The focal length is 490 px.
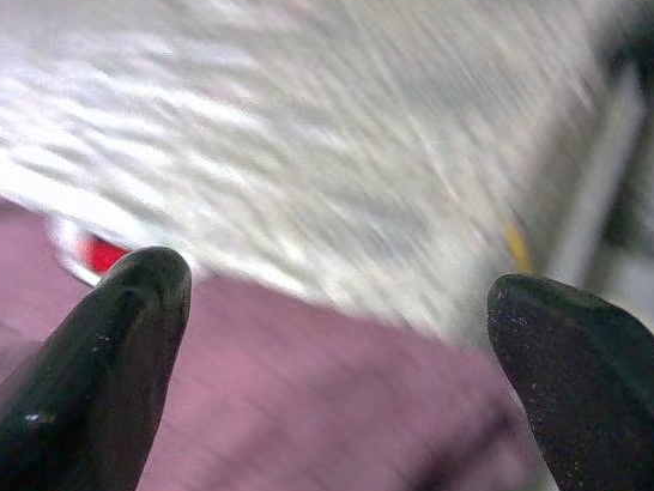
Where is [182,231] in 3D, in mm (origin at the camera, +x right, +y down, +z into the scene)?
(-101, -10, 337)

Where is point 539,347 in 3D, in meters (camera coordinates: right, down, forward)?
(0.037, 0.018, 0.085)

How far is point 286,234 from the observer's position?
31.2 centimetres

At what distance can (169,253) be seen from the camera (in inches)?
3.91

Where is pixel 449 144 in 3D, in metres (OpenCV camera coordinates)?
(0.082, -0.068, 0.328)

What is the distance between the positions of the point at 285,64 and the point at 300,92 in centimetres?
5.1

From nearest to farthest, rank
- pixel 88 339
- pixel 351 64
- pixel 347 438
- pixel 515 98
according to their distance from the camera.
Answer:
1. pixel 88 339
2. pixel 347 438
3. pixel 515 98
4. pixel 351 64

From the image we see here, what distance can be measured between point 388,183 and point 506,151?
77mm

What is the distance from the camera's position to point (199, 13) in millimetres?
547

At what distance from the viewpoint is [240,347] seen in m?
0.225

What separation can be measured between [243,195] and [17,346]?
168 millimetres

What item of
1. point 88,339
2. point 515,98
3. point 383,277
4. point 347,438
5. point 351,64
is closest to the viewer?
point 88,339

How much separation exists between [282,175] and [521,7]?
0.823ft

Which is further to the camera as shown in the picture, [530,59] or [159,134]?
[159,134]

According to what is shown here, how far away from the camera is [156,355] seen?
8.1 centimetres

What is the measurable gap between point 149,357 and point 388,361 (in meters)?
0.151

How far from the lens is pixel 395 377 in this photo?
208 millimetres

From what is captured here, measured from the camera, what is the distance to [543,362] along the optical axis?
0.084 m

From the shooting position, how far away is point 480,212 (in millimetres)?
291

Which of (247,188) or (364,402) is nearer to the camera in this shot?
(364,402)

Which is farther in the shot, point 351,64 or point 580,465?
point 351,64

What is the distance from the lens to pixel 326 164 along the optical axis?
344mm

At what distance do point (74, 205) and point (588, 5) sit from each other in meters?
0.446
